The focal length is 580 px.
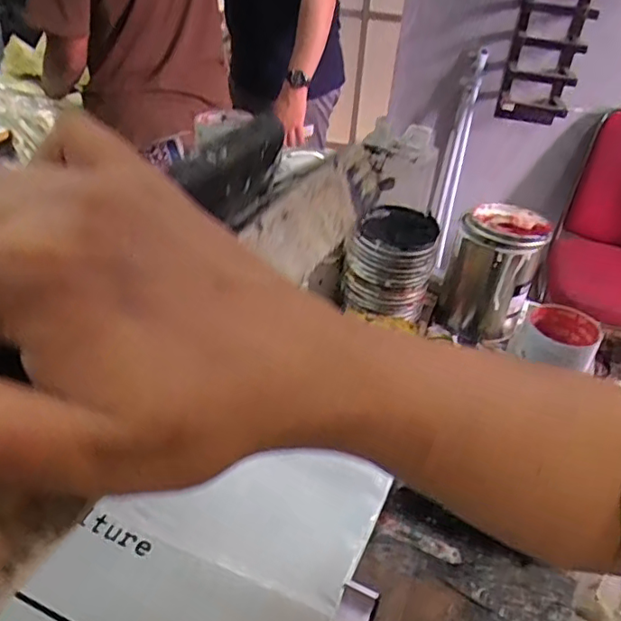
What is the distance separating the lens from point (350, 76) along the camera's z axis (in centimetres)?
176.9

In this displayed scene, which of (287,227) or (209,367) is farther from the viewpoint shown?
(287,227)

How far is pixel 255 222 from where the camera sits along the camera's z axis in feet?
0.829

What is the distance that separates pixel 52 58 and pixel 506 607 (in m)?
1.403

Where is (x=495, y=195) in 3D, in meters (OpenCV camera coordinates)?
(0.831, -0.516, 2.578)

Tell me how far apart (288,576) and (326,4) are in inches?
49.58

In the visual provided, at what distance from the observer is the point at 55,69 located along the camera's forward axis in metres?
1.346

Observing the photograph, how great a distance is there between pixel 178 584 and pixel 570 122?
199.6 centimetres

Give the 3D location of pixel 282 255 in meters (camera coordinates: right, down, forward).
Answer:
(-0.013, -0.025, 0.262)

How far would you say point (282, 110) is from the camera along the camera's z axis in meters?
1.530

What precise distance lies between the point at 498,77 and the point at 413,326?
1361mm

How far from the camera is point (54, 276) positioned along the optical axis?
13.9 centimetres

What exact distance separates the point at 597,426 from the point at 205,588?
329mm

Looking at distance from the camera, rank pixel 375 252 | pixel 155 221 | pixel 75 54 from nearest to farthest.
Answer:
pixel 155 221, pixel 375 252, pixel 75 54

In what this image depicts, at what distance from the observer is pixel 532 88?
1.658 metres

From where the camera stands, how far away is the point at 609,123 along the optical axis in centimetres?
190.6

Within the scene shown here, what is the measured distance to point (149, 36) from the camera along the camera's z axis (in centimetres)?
127.6

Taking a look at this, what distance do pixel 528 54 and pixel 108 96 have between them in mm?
1156

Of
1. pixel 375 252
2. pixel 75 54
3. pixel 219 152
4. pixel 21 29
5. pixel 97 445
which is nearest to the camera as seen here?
pixel 97 445

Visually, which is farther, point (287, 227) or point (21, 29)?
point (21, 29)

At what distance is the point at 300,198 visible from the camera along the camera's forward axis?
282 millimetres

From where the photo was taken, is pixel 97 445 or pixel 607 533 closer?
pixel 97 445

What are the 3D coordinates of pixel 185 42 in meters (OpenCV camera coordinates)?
(-0.287, -0.615, 1.321)
